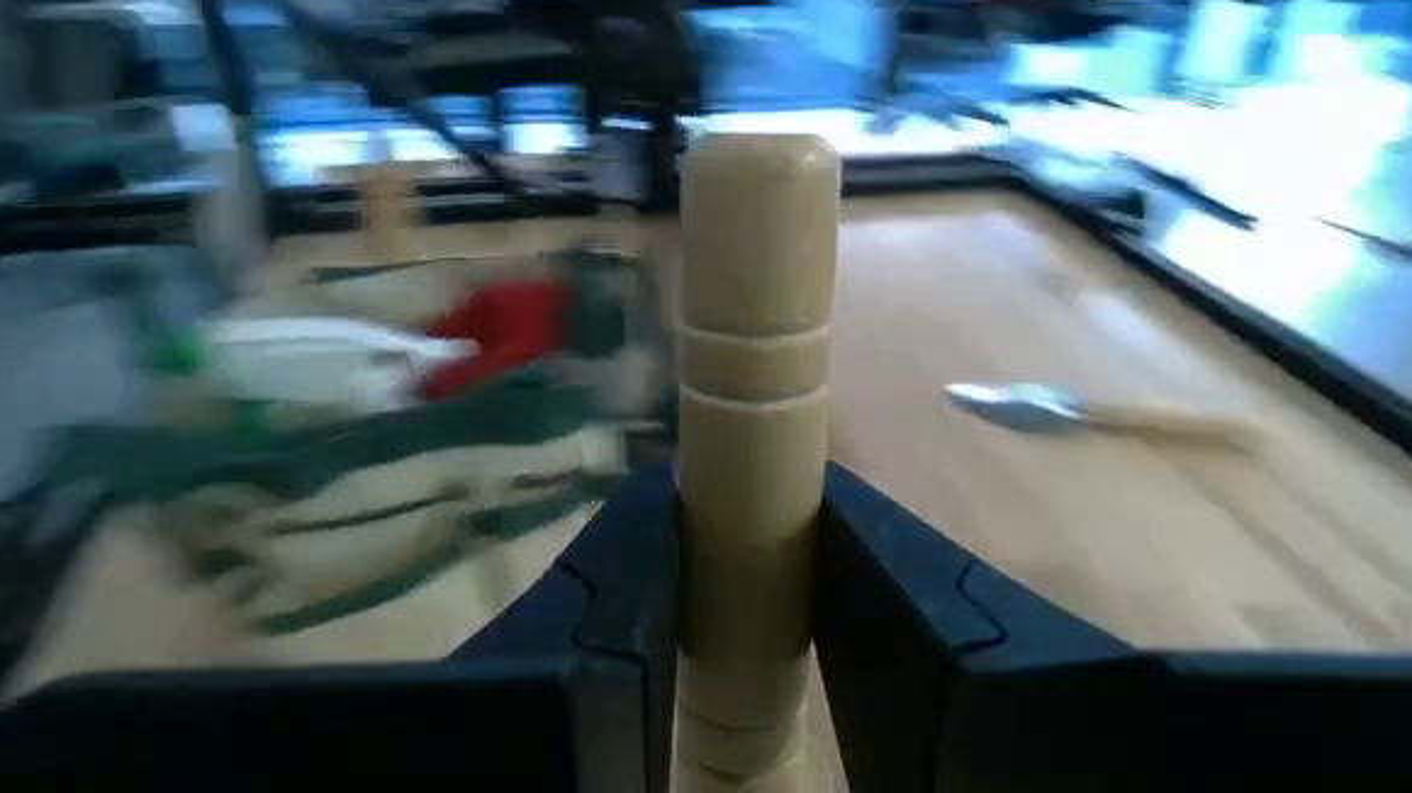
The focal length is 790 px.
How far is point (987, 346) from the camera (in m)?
0.563
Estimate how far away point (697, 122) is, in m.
0.722
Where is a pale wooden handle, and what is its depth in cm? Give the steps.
Position in the image: (1164, 424)
Edges: (1084, 413), (1253, 434)
Span in pixels = sqrt((1253 - 1084)**2 + (434 - 413)**2) = 170 px
True span ~ 9.8 cm
Distance from the camera = focal length * true span / span in pixels = 790 * 9.8 / 170 = 45.5 cm
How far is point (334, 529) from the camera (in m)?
0.255
